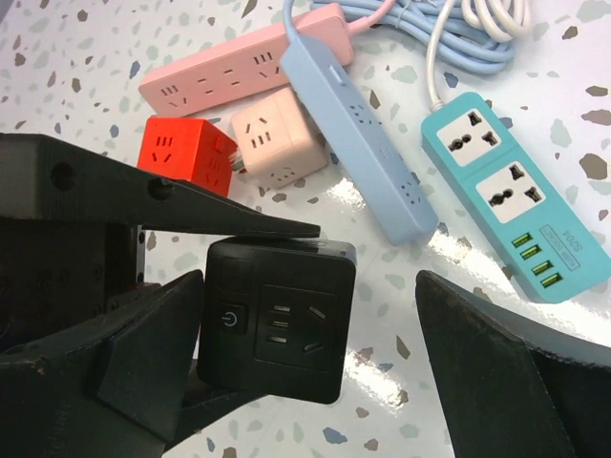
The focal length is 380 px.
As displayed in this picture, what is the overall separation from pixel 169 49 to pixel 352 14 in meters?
0.213

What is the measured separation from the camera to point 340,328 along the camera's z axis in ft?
0.436

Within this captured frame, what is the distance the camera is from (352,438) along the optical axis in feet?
0.963

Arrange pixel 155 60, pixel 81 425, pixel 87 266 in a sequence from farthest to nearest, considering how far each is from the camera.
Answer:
pixel 155 60
pixel 87 266
pixel 81 425

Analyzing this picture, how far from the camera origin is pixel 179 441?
13.6 centimetres

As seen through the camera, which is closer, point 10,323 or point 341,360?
point 10,323

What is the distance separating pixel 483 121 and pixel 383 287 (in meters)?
0.145

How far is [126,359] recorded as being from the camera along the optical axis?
0.285 ft

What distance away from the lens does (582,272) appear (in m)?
0.238

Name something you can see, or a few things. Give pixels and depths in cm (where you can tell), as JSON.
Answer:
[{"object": "coiled cable", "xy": [482, 24]}, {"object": "cube socket", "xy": [277, 320], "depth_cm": 13.7}, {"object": "tabletop", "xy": [67, 67], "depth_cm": 45.2}]

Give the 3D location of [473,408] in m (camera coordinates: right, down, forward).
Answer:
(0.042, 0.045, 0.097)

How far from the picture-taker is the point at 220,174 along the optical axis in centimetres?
33.9

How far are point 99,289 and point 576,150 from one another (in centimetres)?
31.8

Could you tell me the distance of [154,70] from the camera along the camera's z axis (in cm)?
34.6

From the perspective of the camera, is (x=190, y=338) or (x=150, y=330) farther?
(x=190, y=338)

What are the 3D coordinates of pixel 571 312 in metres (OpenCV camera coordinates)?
(0.183, 0.055, 0.262)

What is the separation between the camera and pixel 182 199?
5.30 inches
